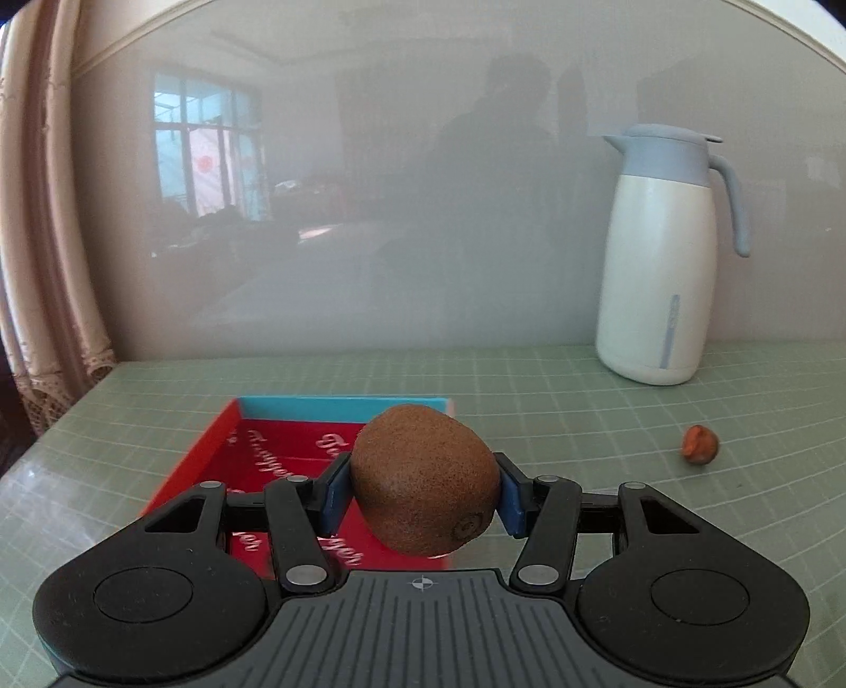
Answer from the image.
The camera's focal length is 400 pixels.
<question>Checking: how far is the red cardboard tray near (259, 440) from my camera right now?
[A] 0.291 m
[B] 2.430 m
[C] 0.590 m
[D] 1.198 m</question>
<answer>[A] 0.291 m</answer>
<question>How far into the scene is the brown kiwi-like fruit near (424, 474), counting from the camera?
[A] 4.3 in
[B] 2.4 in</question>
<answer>[A] 4.3 in</answer>
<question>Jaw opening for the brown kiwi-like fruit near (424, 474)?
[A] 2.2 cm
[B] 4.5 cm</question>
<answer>[B] 4.5 cm</answer>
